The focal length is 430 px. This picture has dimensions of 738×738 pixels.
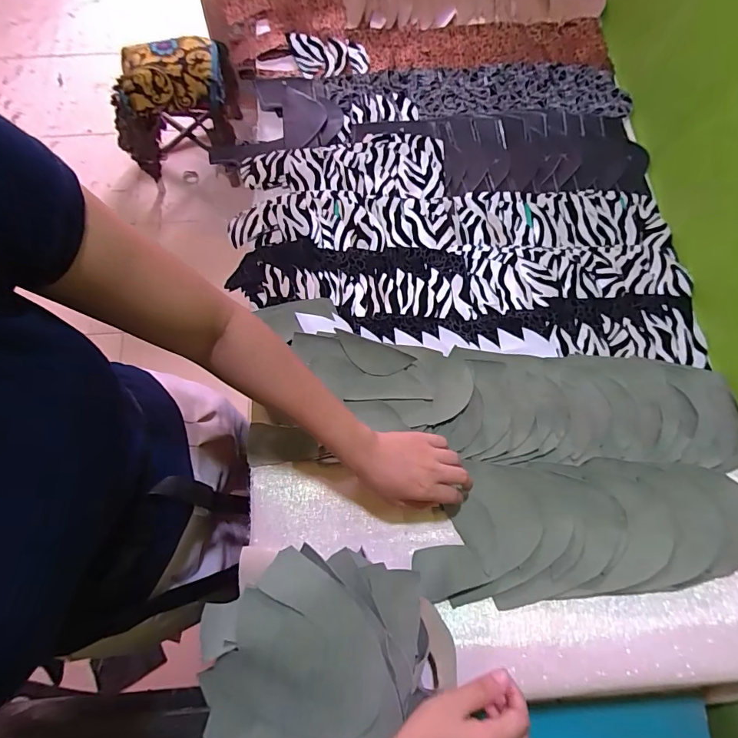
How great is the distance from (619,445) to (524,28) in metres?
0.736

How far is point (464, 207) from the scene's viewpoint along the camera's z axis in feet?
2.085

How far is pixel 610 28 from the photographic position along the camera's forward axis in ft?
2.489

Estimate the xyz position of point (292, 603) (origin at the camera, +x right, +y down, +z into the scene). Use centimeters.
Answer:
(-8.0, 24.6, 45.3)

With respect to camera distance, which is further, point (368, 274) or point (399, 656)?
point (368, 274)

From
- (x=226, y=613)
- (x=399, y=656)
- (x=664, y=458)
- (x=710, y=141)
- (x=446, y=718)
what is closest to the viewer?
(x=446, y=718)

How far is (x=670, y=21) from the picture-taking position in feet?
2.174

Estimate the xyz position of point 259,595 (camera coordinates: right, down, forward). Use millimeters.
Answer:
(-115, 240, 458)

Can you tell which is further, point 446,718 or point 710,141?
point 710,141

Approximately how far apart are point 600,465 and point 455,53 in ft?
2.363

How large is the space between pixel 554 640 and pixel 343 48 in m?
0.938

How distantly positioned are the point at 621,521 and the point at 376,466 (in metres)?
0.308

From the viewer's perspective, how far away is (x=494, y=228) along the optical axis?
2.074ft

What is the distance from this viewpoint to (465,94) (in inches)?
28.04

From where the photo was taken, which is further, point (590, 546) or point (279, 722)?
point (590, 546)

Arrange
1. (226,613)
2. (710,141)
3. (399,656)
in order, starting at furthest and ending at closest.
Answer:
(710,141) → (226,613) → (399,656)

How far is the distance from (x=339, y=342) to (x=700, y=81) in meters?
0.638

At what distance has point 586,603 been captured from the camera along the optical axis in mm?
495

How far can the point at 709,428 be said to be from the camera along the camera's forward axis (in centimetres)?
53.8

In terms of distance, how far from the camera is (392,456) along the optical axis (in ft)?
1.490

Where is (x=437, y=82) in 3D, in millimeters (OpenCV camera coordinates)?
(114, -475, 717)

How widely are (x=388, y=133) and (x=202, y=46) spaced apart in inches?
40.58

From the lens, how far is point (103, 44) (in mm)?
1963
